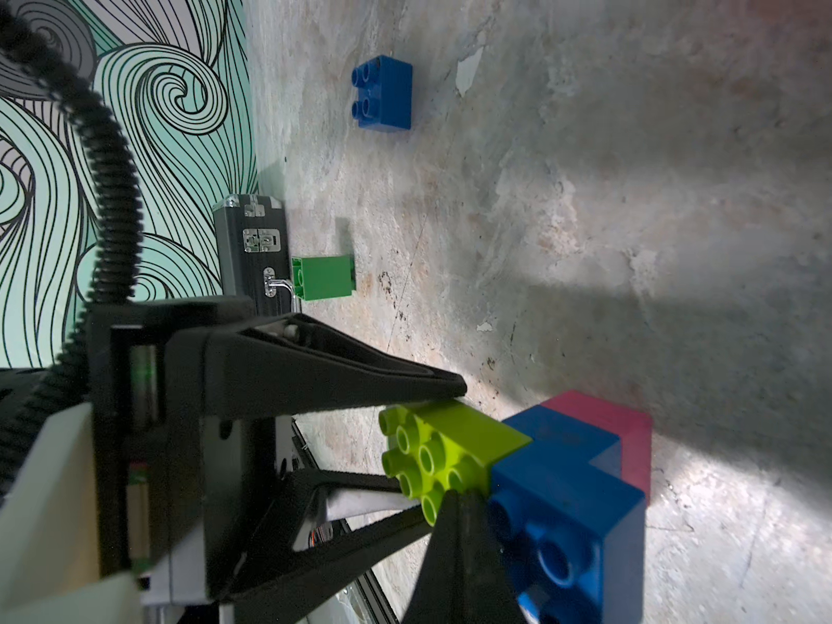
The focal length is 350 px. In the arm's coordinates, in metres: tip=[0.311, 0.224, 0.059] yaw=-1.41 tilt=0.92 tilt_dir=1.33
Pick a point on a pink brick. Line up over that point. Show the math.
Pink brick: pixel (606, 420)
Going straight down, the gripper lands at: (584, 434)
Offset right in the picture ≈ 0.014 m
Offset up in the picture ≈ 0.014 m
Picture right, in the arm's axes = (cos(yaw), sin(yaw)) = (cos(-1.41), sin(-1.41)) = (0.160, -0.987)
Picture up, in the arm's axes = (-sin(yaw), cos(yaw)) = (0.987, 0.160)
Move = offset right × picture right + offset up × picture up = 0.014 × (0.160, -0.987) + 0.014 × (0.987, 0.160) = (0.016, -0.012) m
New position = tip + move = (0.311, 0.224) + (0.016, -0.012) = (0.327, 0.212) m
Distance to move = √(0.016² + (-0.012)²) = 0.02000 m
Already lined up (within 0.02 m)? 0.02000 ≥ 0.02, so no
